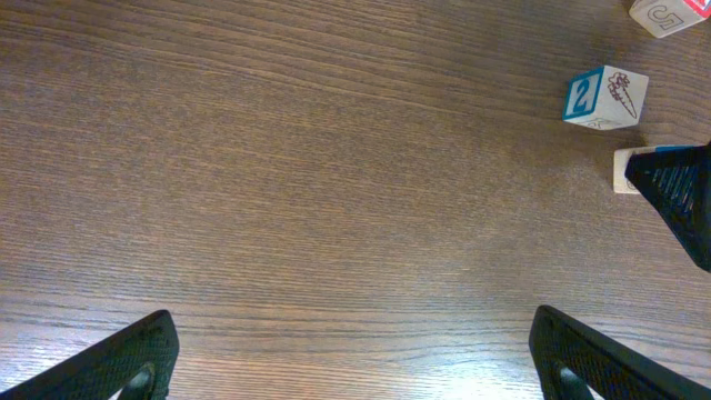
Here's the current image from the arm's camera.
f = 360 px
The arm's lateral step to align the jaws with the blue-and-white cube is 0.15 metres right.
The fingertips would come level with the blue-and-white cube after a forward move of 0.15 metres.
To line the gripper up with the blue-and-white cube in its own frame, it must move 0.04 metres up.
